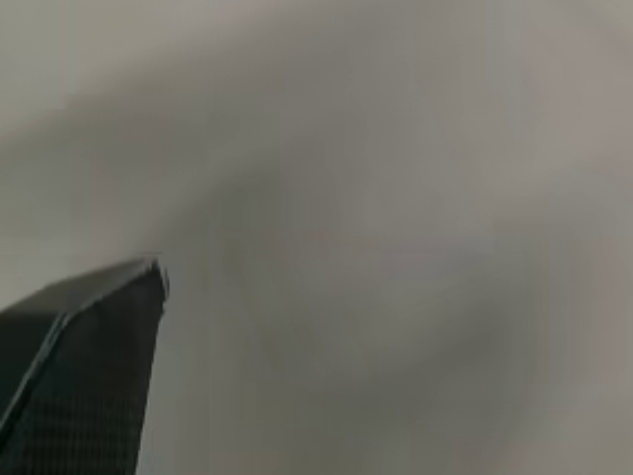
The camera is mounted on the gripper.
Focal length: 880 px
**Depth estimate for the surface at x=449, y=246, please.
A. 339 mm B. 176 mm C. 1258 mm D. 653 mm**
B.

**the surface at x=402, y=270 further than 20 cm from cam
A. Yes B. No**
B.

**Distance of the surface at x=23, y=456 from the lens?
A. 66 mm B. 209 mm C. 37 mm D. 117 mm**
A.

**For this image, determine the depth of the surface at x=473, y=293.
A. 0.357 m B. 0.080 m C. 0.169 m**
C.

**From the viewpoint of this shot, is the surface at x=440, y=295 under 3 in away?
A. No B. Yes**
A.

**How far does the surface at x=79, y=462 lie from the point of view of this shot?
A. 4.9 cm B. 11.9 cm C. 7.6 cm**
C.

